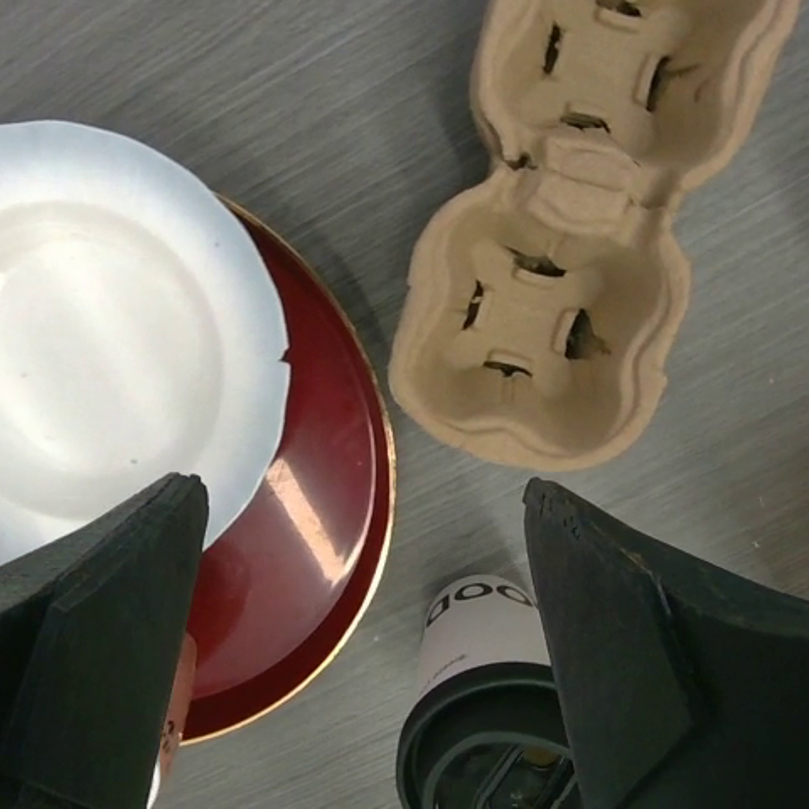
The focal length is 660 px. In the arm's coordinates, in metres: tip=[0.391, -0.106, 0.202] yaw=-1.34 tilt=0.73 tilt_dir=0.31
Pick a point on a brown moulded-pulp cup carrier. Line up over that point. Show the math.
Brown moulded-pulp cup carrier: pixel (550, 273)
Spot straight below the gripper: (387, 396)
Gap right in the picture ≈ 0.072 m
Gap up in the picture ≈ 0.055 m
Picture right, in the arm's axes = (cos(yaw), sin(yaw)) = (cos(-1.34), sin(-1.34)) = (0.229, -0.973)
Picture up, in the arm's axes = (-sin(yaw), cos(yaw)) = (0.973, 0.229)
Move = gap right * picture right + gap up * picture up = 0.072 * (0.229, -0.973) + 0.055 * (0.973, 0.229) = (0.070, -0.057) m
New position = tip + move = (0.391, -0.106) + (0.070, -0.057) = (0.461, -0.163) m
Length of the move = sqrt(0.070^2 + (-0.057)^2) = 0.090 m
Already lined up (within 0.02 m)? 0.090 >= 0.02, so no
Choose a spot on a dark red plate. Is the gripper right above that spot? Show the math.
Dark red plate: pixel (287, 582)
Spot straight below the gripper: (387, 396)
Gap right in the picture ≈ -0.054 m
Gap up in the picture ≈ -0.104 m
Picture right, in the arm's axes = (cos(yaw), sin(yaw)) = (cos(-1.34), sin(-1.34)) = (0.229, -0.973)
Picture up, in the arm's axes = (-sin(yaw), cos(yaw)) = (0.973, 0.229)
Move = gap right * picture right + gap up * picture up = -0.054 * (0.229, -0.973) + (-0.104) * (0.973, 0.229) = (-0.114, 0.029) m
New position = tip + move = (0.391, -0.106) + (-0.114, 0.029) = (0.277, -0.077) m
Length of the move = sqrt((-0.114)^2 + 0.029^2) = 0.118 m
Lined up (within 0.02 m)? 0.118 >= 0.02, so no
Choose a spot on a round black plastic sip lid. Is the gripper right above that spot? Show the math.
Round black plastic sip lid: pixel (482, 745)
Spot straight below the gripper: (387, 396)
Gap right in the picture ≈ 0.037 m
Gap up in the picture ≈ -0.113 m
Picture right, in the arm's axes = (cos(yaw), sin(yaw)) = (cos(-1.34), sin(-1.34)) = (0.229, -0.973)
Picture up, in the arm's axes = (-sin(yaw), cos(yaw)) = (0.973, 0.229)
Move = gap right * picture right + gap up * picture up = 0.037 * (0.229, -0.973) + (-0.113) * (0.973, 0.229) = (-0.101, -0.062) m
New position = tip + move = (0.391, -0.106) + (-0.101, -0.062) = (0.290, -0.168) m
Length of the move = sqrt((-0.101)^2 + (-0.062)^2) = 0.119 m
Lined up (within 0.02 m)? 0.119 >= 0.02, so no
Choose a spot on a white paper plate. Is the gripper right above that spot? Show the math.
White paper plate: pixel (63, 327)
Spot straight below the gripper: (387, 396)
Gap right in the picture ≈ -0.157 m
Gap up in the picture ≈ 0.031 m
Picture right, in the arm's axes = (cos(yaw), sin(yaw)) = (cos(-1.34), sin(-1.34)) = (0.229, -0.973)
Picture up, in the arm's axes = (-sin(yaw), cos(yaw)) = (0.973, 0.229)
Move = gap right * picture right + gap up * picture up = -0.157 * (0.229, -0.973) + 0.031 * (0.973, 0.229) = (-0.006, 0.160) m
New position = tip + move = (0.391, -0.106) + (-0.006, 0.160) = (0.385, 0.054) m
Length of the move = sqrt((-0.006)^2 + 0.160^2) = 0.160 m
Lined up (within 0.02 m)? 0.160 >= 0.02, so no
